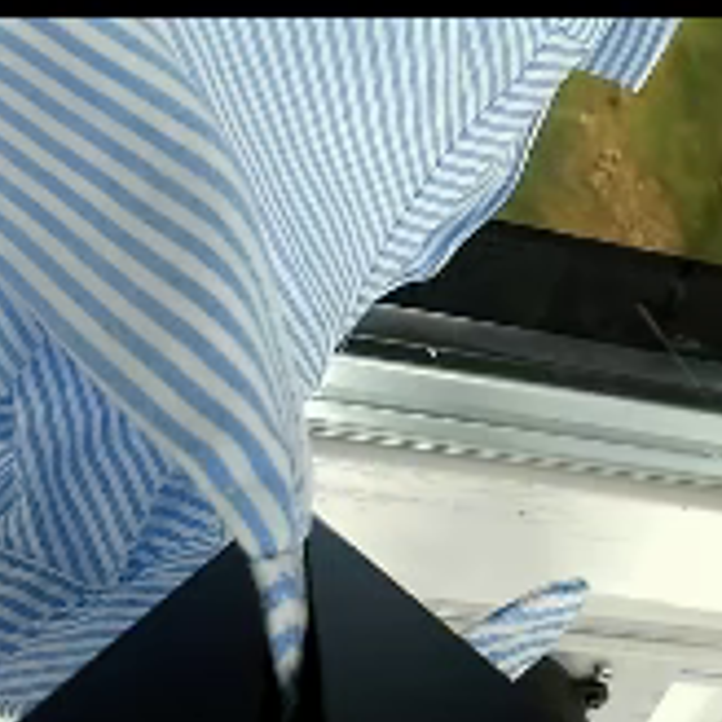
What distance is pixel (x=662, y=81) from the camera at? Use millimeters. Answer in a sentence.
Pixel (x=662, y=81) sits 359 millimeters from the camera.
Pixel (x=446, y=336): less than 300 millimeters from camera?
No
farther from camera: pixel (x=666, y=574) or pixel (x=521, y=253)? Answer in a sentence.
Between pixel (x=666, y=574) and pixel (x=521, y=253), the greater distance from the camera belongs to pixel (x=666, y=574).
